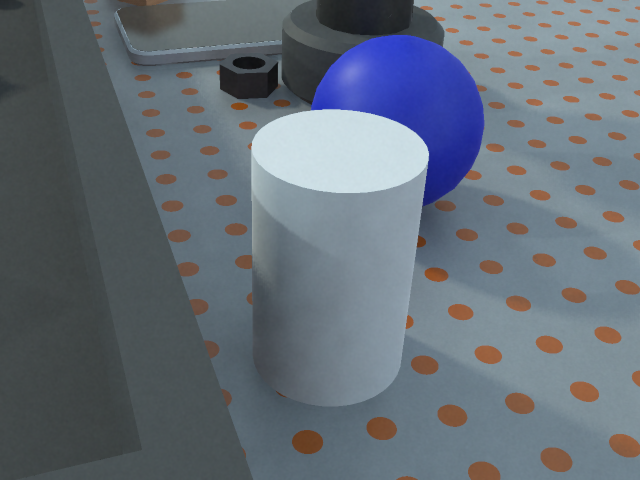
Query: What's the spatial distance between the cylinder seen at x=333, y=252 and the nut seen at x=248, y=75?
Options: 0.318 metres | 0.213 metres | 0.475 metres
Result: 0.213 metres
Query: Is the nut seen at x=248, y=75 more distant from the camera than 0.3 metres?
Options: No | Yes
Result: Yes
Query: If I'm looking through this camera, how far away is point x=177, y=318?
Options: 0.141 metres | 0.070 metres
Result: 0.141 metres
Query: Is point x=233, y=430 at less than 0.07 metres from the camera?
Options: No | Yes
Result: No
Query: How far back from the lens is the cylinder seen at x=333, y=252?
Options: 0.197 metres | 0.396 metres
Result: 0.197 metres
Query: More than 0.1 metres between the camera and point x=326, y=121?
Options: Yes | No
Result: Yes
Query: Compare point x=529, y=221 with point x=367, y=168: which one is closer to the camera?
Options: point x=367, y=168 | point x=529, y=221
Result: point x=367, y=168
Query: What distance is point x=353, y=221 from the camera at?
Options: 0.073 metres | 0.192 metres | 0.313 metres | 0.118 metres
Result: 0.192 metres
